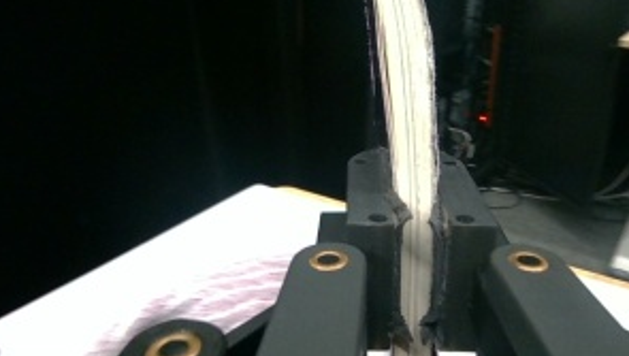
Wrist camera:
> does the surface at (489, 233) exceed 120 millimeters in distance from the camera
no
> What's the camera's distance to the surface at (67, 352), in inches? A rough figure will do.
About 16 inches from the camera.
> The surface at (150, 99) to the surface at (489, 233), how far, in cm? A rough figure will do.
Best guess: 129 centimeters.
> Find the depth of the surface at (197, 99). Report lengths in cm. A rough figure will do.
I'd estimate 139 centimeters.
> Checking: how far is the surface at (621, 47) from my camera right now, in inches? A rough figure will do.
49 inches.
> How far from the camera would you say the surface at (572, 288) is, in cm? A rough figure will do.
6 centimeters.
